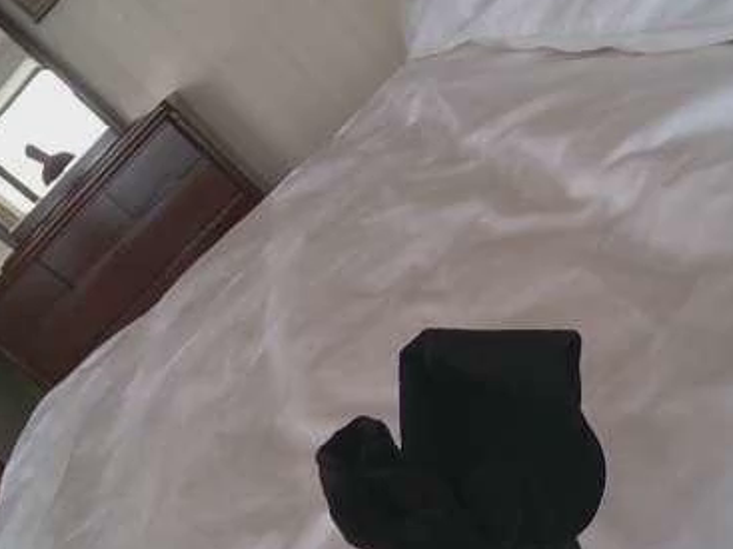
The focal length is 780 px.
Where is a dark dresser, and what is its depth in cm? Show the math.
Pixel: (160, 196)
Opposite edges: (1, 350), (213, 147)
Size in pixels = √((213 - 1)² + (350 - 147)²) = 294 px
True size ≈ 110.4 cm
Distance = focal length × true size / size in pixels = 780 × 110.4 / 294 = 292.9 cm
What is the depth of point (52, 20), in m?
2.952
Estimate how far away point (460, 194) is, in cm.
73.4
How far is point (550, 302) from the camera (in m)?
0.508
